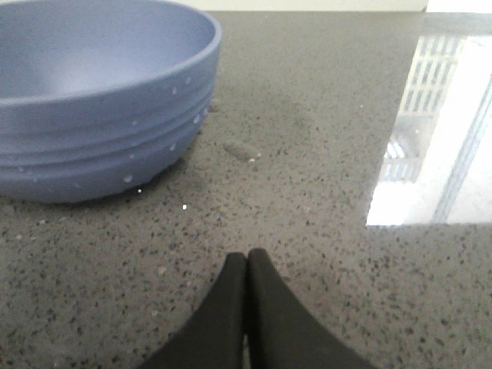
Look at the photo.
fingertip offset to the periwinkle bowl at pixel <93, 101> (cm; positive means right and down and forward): -5, -5, 2
